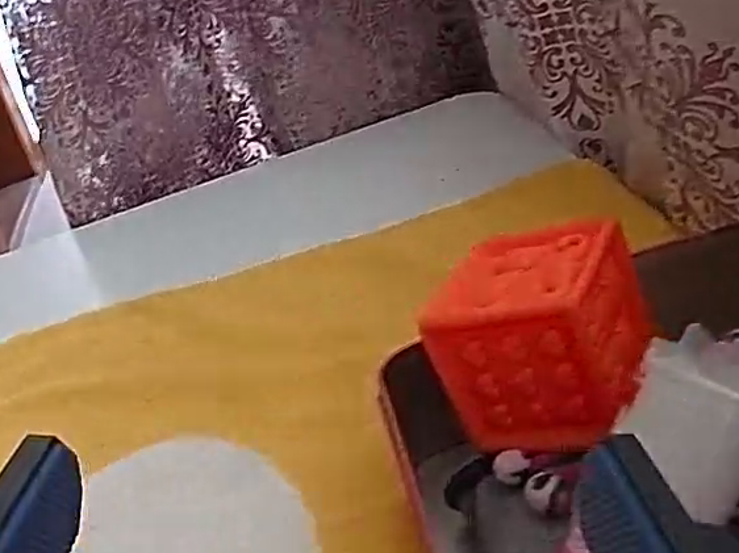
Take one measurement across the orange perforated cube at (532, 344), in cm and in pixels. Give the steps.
Actual span ≈ 6.8 cm
Edges: (436, 372), (647, 311)
Apparent span = √((647 - 436)² + (372 - 311)²) = 220 px
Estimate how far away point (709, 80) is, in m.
0.292
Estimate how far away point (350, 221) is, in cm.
50.8
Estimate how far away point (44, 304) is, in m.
0.534
